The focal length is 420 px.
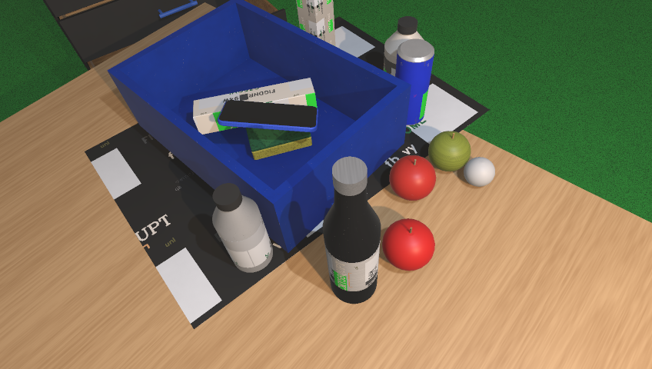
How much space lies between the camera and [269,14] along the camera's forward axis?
70.8 cm

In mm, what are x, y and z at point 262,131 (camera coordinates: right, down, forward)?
(-101, -85, 673)

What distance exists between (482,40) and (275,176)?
1.53 metres

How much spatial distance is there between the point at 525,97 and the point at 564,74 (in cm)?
21.7

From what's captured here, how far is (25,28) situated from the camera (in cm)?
213.8

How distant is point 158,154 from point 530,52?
1629 millimetres

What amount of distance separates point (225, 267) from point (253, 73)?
400 mm

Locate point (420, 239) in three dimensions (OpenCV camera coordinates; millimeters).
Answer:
(114, 66, 507)

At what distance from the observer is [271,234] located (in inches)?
22.68

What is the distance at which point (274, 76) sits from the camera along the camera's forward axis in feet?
2.60

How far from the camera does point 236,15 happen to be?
75.5cm

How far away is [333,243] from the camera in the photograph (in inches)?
16.43

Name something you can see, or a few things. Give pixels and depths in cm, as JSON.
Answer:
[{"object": "bottle", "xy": [351, 234], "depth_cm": 40.1}, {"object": "phone", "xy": [268, 116], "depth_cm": 62.4}, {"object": "can", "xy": [415, 74], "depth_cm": 61.1}]

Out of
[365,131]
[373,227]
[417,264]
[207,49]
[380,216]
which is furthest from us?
[207,49]

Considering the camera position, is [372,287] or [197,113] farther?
[197,113]

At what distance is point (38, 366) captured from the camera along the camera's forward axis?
50.6cm

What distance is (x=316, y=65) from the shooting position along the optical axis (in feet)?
2.26

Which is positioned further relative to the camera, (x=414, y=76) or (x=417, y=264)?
(x=414, y=76)
